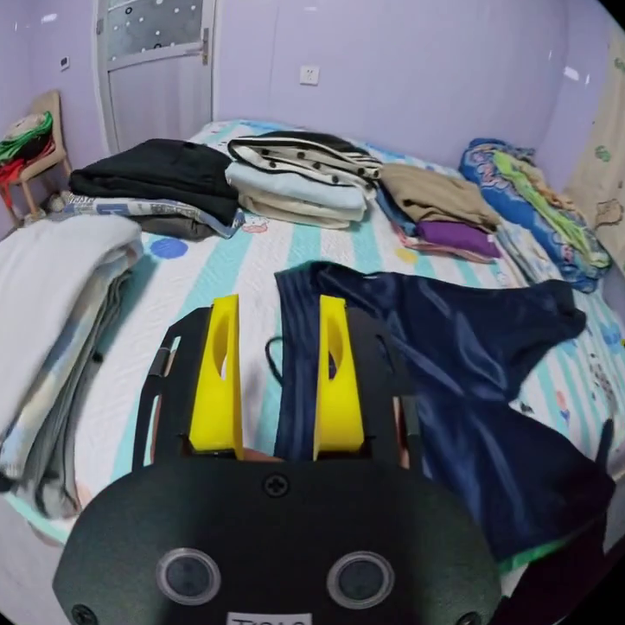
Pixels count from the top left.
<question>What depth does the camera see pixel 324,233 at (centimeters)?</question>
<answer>71.9 centimetres.</answer>
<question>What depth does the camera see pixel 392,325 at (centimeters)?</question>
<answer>51.5 centimetres.</answer>
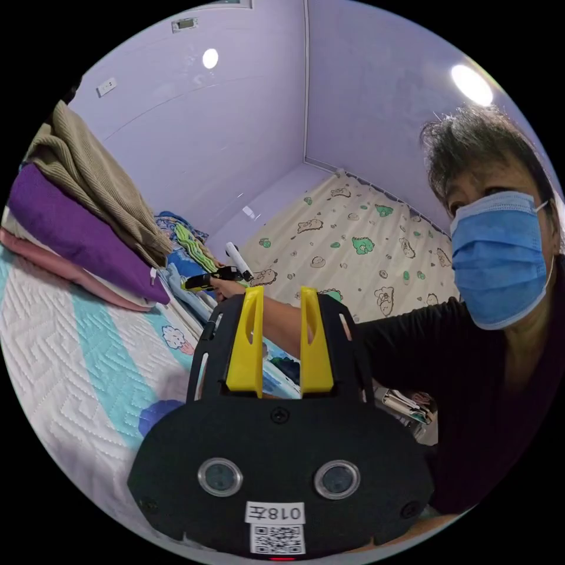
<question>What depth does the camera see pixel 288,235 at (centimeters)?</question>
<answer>187.2 centimetres.</answer>
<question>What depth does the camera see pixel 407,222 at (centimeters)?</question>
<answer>192.0 centimetres.</answer>
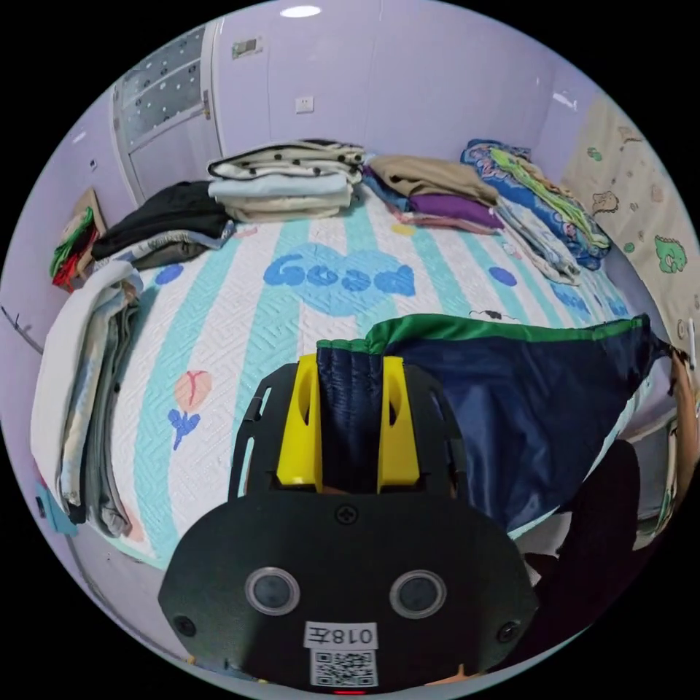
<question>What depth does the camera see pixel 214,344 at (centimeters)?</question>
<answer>30.8 centimetres.</answer>
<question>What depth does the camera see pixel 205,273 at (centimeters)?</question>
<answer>40.1 centimetres.</answer>
